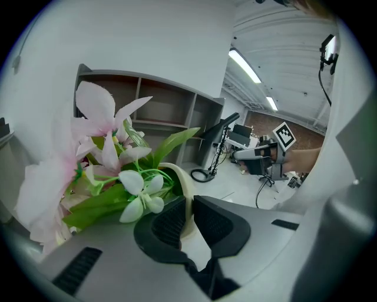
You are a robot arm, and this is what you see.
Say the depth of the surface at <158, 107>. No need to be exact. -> Estimated at 52 cm.
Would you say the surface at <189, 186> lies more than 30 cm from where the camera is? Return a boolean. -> false
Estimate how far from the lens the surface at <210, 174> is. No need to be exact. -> 70 cm or so.
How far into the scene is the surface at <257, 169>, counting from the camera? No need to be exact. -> Approximately 24 cm.
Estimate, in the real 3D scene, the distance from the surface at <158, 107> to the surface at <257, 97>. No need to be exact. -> About 459 cm, straight-line.
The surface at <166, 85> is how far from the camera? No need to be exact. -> Close to 40 cm.
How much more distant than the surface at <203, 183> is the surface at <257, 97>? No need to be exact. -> It's 239 cm deeper.
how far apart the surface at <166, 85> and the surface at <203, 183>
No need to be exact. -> Straight line: 65 cm.
